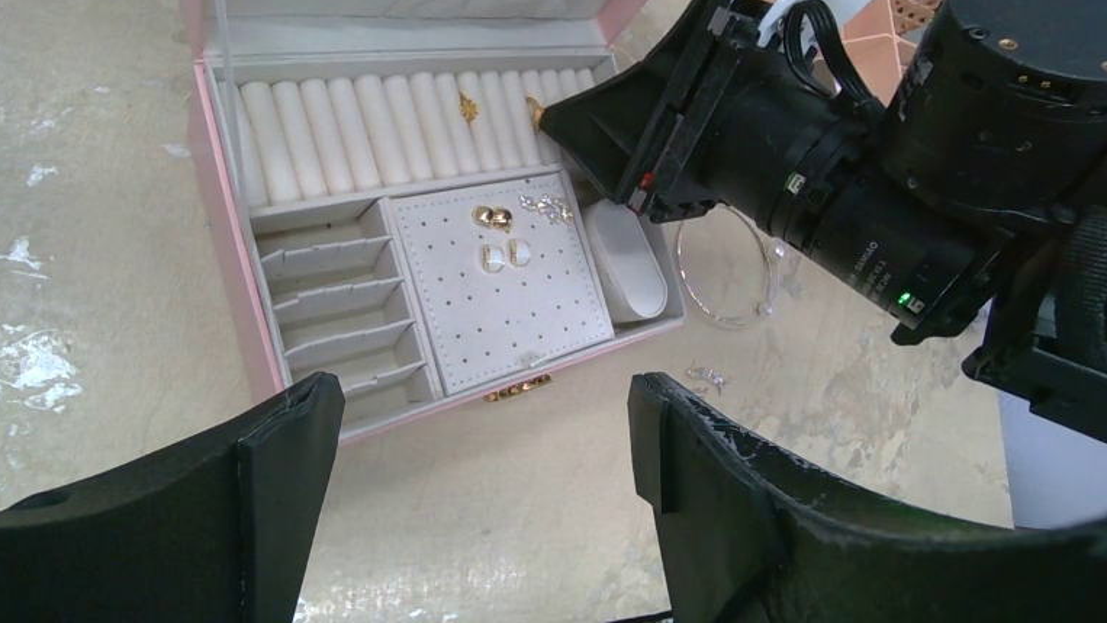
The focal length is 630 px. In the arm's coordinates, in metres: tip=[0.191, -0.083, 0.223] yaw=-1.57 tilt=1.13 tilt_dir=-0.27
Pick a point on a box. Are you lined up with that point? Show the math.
Box: at (314, 2)
Going straight down, the gripper lands at: (309, 406)
Error right in the image ≈ -0.032 m
Error up in the image ≈ 0.167 m
Image right, in the arm's axes = (cos(yaw), sin(yaw)) = (cos(-1.57), sin(-1.57)) = (0.001, -1.000)
Image up, in the arm's axes = (-sin(yaw), cos(yaw)) = (1.000, 0.001)
Move = error right × image right + error up × image up = -0.032 × (0.001, -1.000) + 0.167 × (1.000, 0.001) = (0.167, 0.032) m
Target = tip + move = (0.191, -0.083) + (0.167, 0.032) = (0.358, -0.051) m
Distance to move = √(0.167² + 0.032²) = 0.170 m
Lined up (within 0.02 m)? 0.170 ≥ 0.02, so no
